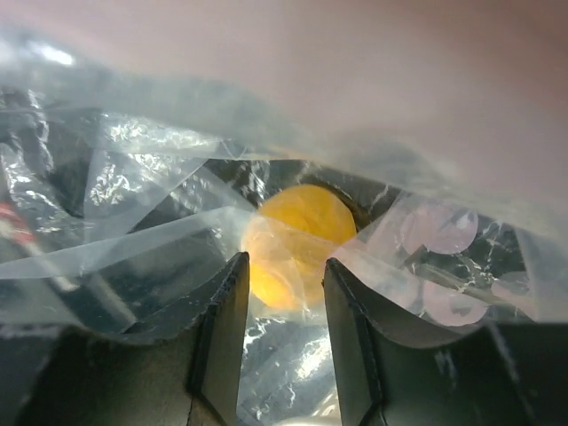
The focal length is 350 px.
Q1. Would you say the spot at pixel (300, 351) lies more than 10 centimetres from where the camera is? Yes or no?
A1. yes

Q2. Give me the depth of the spot at pixel (153, 58). I need it in cm. Just the number.
A2. 22.3

Q3. If you measured from the camera, would the spot at pixel (401, 337) or the spot at pixel (308, 142) be closer?
A3. spot at pixel (401, 337)

Q4. Along the viewing direction, how far away is the spot at pixel (240, 90)? I need it in cm. Just the number.
A4. 20.0

Q5. So how far away from us is the spot at pixel (163, 315) in this picture? I need it in cm. Just the number.
A5. 8.4

Q6. Where along the depth axis is the spot at pixel (540, 398), counting from the camera? I need it in cm. Just the number.
A6. 3.0

